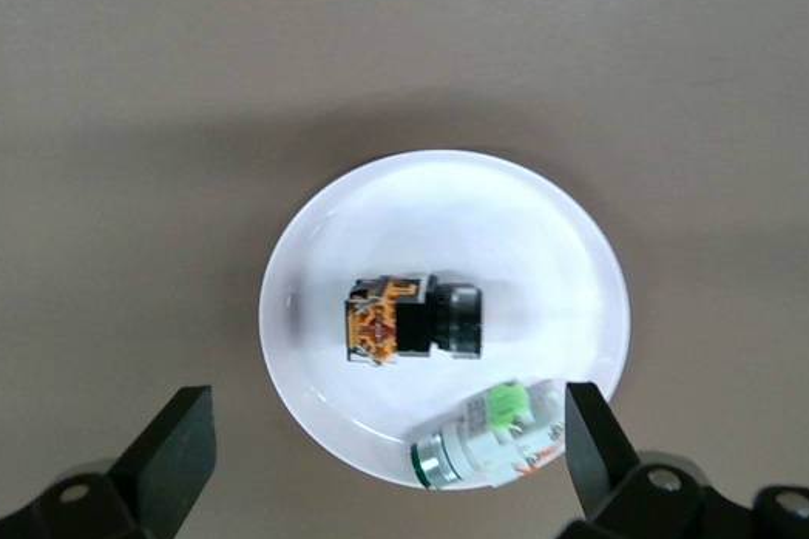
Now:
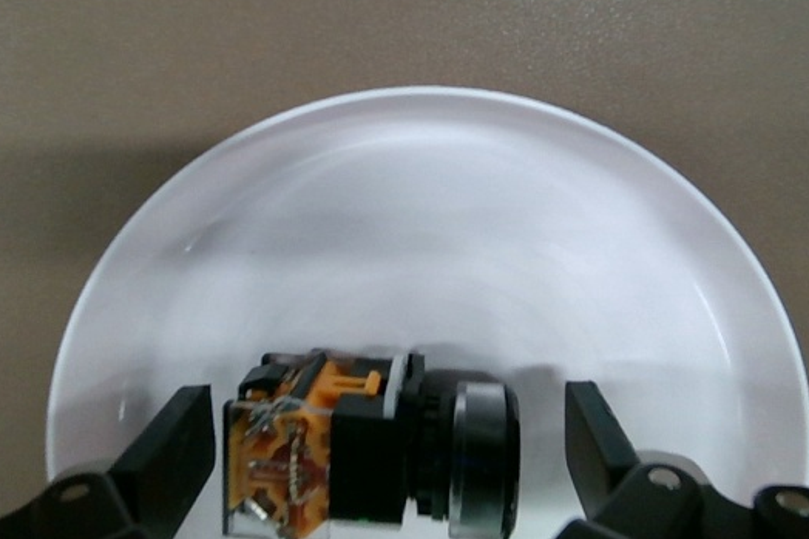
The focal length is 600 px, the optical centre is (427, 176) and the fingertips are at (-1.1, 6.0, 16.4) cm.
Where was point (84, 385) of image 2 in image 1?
[273, 288]
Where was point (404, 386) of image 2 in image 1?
[428, 289]
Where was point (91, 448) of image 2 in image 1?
[277, 318]
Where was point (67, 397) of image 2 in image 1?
[267, 295]
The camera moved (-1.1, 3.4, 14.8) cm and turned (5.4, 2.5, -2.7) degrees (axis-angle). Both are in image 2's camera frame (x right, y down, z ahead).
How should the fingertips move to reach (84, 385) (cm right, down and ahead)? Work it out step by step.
In image 1: (273, 288)
Lens distortion: small
Corrected for the turn = (273, 288) rotated by (-5.4, -2.5, 2.7) degrees = (234, 341)
Parallax in x = 234 - 84 = 150 px
Pixels from centre = 234 - 427 = -193 px
Depth = (focal length · move right - pixels from centre · move ahead) / parallax = (600 · (-1.1) - (-193) · 14.8) / 150 = (-660 - (-2856.4)) / 150 = 2196.4 / 150 = 14.6 cm
Right of the camera = (x - centre x) · depth / focal length = (84 - 427) · 14.6 / 600 = -8.3 cm
Down from the camera = (y - centre y) · depth / focal length = (385 - 176) · 14.6 / 600 = 5.1 cm
From the fingertips = (right, down, depth) - fingertips = (-8.3, 5.1, 14.6) - (-1.1, 6.0, 16.4) = (-7.2, -0.9, -1.8) cm
Would the fingertips close on that exact spot? no
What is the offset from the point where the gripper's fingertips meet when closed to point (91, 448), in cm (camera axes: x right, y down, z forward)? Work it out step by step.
In image 1: (277, 318)
Lens distortion: small
Corrected for the turn = (277, 318) rotated by (-5.4, -2.5, 2.7) degrees = (236, 373)
Parallax in x = 236 - 91 = 145 px
Pixels from centre = 236 - 427 = -191 px
Depth = (focal length · move right - pixels from centre · move ahead) / parallax = (600 · (-1.1) - (-191) · 14.8) / 145 = (-660 - (-2826.8)) / 145 = 2166.8 / 145 = 14.9 cm
Right of the camera = (x - centre x) · depth / focal length = (91 - 427) · 14.9 / 600 = -8.3 cm
Down from the camera = (y - centre y) · depth / focal length = (448 - 176) · 14.9 / 600 = 6.8 cm
From the fingertips = (right, down, depth) - fingertips = (-8.3, 6.8, 14.9) - (-1.1, 6.0, 16.4) = (-7.2, 0.8, -1.5) cm
Would the fingertips close on that exact spot? no
